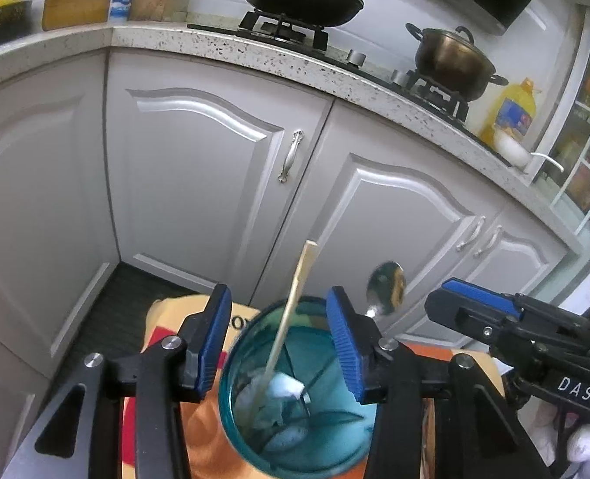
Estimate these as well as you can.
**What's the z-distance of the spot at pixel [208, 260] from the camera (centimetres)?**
About 68.2 cm

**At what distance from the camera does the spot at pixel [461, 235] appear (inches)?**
About 21.2 in

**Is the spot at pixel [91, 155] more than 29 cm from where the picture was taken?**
Yes

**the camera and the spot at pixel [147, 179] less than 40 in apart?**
Yes

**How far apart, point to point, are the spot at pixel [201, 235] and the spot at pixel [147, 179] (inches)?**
About 7.4 in

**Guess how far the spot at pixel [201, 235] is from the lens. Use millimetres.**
About 623 mm

